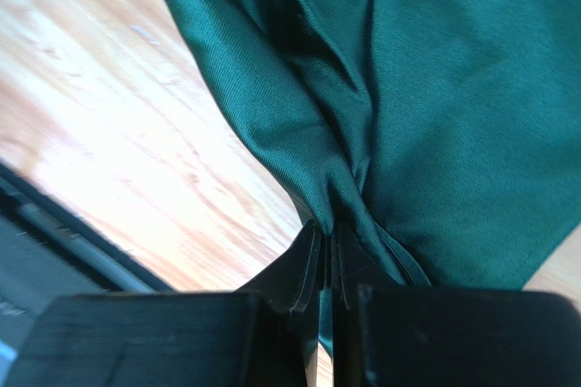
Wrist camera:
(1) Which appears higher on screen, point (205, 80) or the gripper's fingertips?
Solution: Point (205, 80) is higher in the frame.
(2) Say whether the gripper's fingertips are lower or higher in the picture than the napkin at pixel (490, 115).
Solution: In the picture, the gripper's fingertips appear lower than the napkin at pixel (490, 115).
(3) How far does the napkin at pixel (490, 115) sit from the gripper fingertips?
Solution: Around 79 mm to the napkin at pixel (490, 115).
